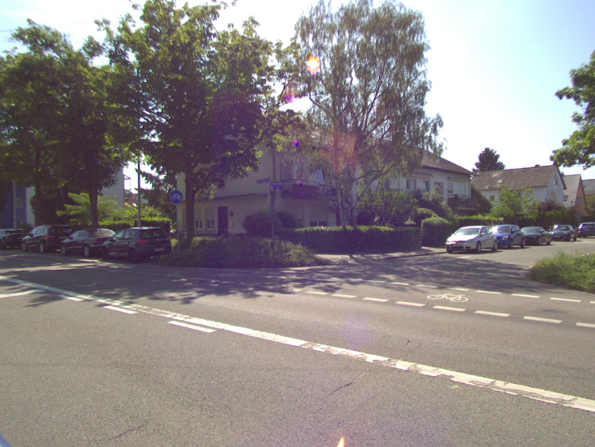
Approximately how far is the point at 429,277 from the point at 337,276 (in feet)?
8.57

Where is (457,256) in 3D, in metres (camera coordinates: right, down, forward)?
(8.08, 1.62, 20.48)

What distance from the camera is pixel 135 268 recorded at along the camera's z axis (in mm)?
15508

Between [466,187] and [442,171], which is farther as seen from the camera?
[466,187]

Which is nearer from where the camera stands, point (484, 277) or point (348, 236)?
point (484, 277)

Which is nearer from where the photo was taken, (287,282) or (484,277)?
(287,282)

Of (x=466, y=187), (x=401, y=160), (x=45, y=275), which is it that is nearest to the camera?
(x=45, y=275)

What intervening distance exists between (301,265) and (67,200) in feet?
108

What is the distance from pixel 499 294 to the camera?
8429mm

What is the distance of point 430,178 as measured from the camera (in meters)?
39.2

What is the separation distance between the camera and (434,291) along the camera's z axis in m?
8.87

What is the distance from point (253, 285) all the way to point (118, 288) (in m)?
3.11

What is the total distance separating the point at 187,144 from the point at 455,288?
15.2 metres

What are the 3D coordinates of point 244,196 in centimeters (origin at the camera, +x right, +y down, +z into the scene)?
(-328, -165, 2531)

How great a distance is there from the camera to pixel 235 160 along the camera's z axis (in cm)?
1856

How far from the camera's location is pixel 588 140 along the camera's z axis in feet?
51.2

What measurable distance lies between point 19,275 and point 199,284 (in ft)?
21.7

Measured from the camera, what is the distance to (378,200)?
83.7 feet

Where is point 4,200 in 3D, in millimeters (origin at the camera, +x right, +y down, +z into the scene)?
(-32034, -2466, 44805)

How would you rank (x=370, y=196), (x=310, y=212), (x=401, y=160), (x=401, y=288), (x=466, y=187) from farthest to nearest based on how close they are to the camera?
(x=466, y=187), (x=310, y=212), (x=370, y=196), (x=401, y=160), (x=401, y=288)

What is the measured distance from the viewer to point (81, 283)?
10410 mm

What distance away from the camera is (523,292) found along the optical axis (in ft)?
29.1

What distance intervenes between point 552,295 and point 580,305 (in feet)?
3.52
